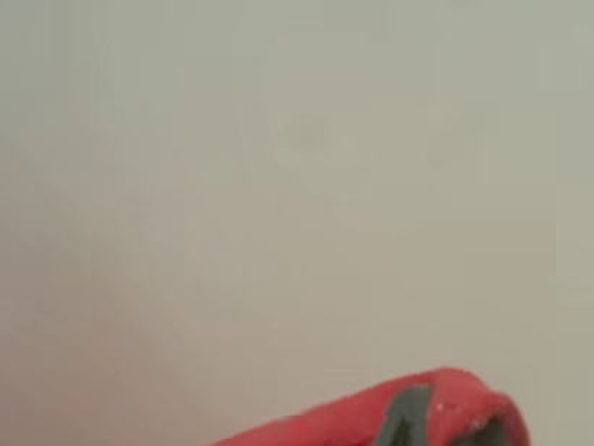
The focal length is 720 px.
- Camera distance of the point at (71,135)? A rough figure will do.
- That's 34 centimetres.
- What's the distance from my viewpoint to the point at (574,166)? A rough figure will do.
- I'd say 26 centimetres.
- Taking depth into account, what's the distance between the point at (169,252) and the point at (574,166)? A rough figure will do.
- 18 centimetres
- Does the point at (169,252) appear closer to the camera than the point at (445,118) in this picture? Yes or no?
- no
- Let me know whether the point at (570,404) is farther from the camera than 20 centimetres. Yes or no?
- yes
